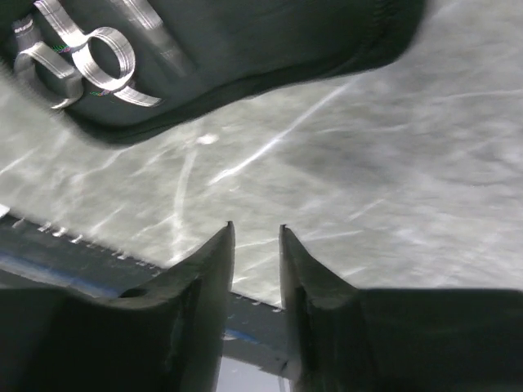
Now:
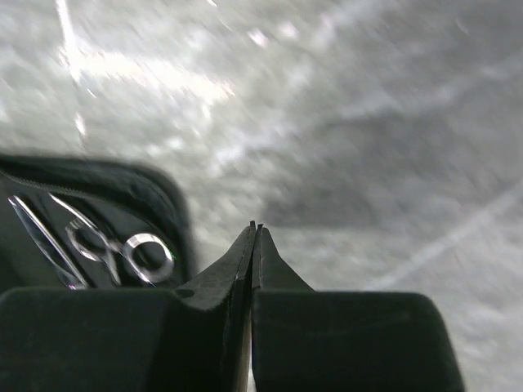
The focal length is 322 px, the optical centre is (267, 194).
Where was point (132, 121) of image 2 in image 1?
out of view
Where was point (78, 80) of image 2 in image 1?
out of view
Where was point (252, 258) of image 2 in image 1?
on the gripper
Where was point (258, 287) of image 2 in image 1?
on the gripper
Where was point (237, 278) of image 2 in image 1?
on the gripper
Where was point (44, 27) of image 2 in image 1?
out of view
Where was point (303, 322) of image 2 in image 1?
on the gripper
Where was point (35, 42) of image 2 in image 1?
out of view
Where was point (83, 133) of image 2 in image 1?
out of view
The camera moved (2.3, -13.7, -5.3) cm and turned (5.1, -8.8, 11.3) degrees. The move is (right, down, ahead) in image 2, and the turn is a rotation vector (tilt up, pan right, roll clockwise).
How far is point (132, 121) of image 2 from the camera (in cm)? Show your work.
Same point in image 1: out of view, so can't triangulate
Depth: about 13.4 cm
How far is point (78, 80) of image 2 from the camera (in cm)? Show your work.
Same point in image 1: out of view, so can't triangulate
Depth: about 12.5 cm
